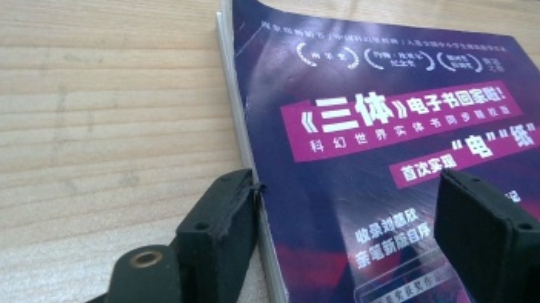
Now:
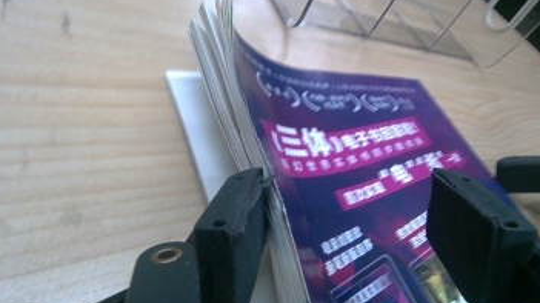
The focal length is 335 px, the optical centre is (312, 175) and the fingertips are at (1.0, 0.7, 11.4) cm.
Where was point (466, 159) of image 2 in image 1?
out of view
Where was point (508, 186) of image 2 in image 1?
out of view
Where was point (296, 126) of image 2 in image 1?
[346, 94]
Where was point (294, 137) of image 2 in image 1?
[341, 108]
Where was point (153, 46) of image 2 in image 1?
[212, 6]
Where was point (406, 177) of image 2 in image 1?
[485, 151]
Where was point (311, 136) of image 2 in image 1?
[366, 102]
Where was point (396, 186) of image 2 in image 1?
[470, 161]
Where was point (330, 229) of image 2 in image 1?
[373, 213]
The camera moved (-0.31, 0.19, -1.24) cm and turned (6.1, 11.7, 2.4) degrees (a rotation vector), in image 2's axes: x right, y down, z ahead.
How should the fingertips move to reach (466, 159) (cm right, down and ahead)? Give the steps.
Match in image 1: out of view, so can't triangulate
Depth ≈ 21.3 cm
Right of the camera = (x - centre x) * depth / focal length = (466 - 312) * 21.3 / 335 = 9.8 cm
Down from the camera = (y - centre y) * depth / focal length = (159 - 175) * 21.3 / 335 = -1.0 cm
From the fingertips = (right, down, depth) - fingertips = (9.8, -1.0, 21.3) - (1.0, 0.7, 11.4) = (8.8, -1.7, 9.9) cm
Between the fingers? no
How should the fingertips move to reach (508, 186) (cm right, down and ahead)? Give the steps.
Match in image 1: out of view, so can't triangulate
Depth ≈ 21.6 cm
Right of the camera = (x - centre x) * depth / focal length = (508 - 312) * 21.6 / 335 = 12.6 cm
Down from the camera = (y - centre y) * depth / focal length = (186 - 175) * 21.6 / 335 = 0.7 cm
From the fingertips = (right, down, depth) - fingertips = (12.6, 0.7, 21.6) - (1.0, 0.7, 11.4) = (11.6, 0.0, 10.2) cm
Between the fingers? no
